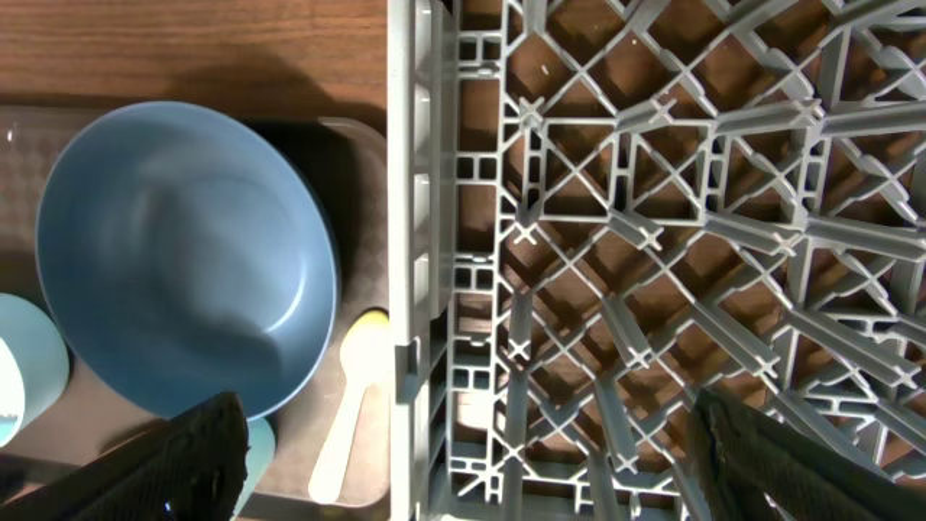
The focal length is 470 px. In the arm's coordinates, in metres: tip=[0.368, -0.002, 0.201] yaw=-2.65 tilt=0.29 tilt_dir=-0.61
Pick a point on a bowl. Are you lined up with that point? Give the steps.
Bowl: at (184, 245)
Going straight down, the gripper lands at: (504, 262)
Gap right in the picture ≈ -0.224 m
Gap up in the picture ≈ 0.004 m
Picture right, in the arm's axes = (cos(yaw), sin(yaw)) = (cos(-2.65), sin(-2.65)) = (-0.882, -0.472)
Picture up, in the arm's axes = (-sin(yaw), cos(yaw)) = (0.472, -0.882)
Move = gap right × picture right + gap up × picture up = -0.224 × (-0.882, -0.472) + 0.004 × (0.472, -0.882) = (0.199, 0.102) m
Target = tip + move = (0.368, -0.002) + (0.199, 0.102) = (0.567, 0.100) m
Length of the move = √(0.199² + 0.102²) = 0.224 m
Lined up (within 0.02 m)? 0.224 ≥ 0.02, so no
